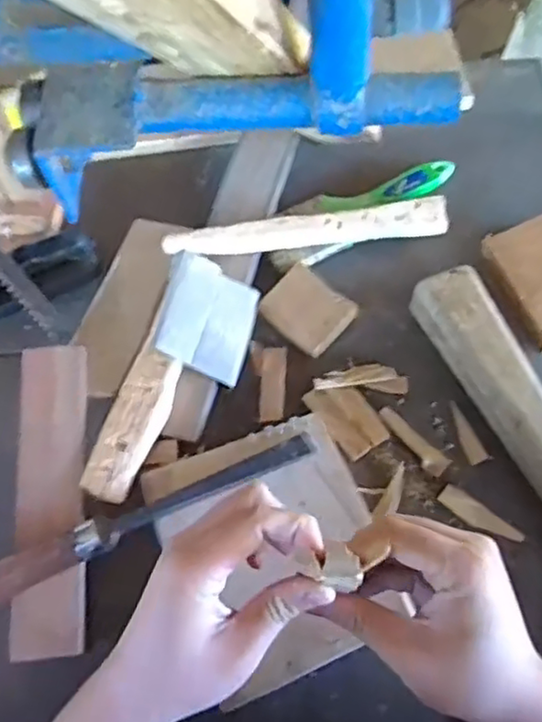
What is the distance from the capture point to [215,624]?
0.32m

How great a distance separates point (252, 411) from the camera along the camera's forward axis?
0.53m

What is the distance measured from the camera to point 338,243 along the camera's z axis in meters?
0.59

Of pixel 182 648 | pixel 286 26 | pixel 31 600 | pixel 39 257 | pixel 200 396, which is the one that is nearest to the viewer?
pixel 182 648

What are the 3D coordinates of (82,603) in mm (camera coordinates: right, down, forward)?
(-134, 175, 473)

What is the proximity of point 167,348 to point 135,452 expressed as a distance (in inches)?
3.35

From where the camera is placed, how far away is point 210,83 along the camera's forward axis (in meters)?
0.37

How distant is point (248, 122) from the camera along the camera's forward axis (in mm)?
371

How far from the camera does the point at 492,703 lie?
12.22 inches

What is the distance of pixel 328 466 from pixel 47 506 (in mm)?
207

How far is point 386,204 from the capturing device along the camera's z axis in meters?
0.60

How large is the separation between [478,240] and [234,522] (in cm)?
38.5

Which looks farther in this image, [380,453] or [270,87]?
[380,453]

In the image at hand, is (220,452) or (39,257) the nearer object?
(220,452)

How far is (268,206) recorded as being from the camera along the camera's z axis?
0.61 m

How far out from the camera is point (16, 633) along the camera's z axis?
46.4 cm

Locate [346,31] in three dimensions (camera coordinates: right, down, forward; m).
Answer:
(0.037, -0.154, 0.322)

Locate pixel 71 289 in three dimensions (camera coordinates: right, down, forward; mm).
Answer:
(-168, -58, 595)

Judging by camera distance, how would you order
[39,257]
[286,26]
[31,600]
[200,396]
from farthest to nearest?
[39,257]
[200,396]
[31,600]
[286,26]

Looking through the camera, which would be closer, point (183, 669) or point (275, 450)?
point (183, 669)

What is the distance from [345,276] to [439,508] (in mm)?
221

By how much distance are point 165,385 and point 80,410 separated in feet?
0.22

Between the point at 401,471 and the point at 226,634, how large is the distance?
222 mm
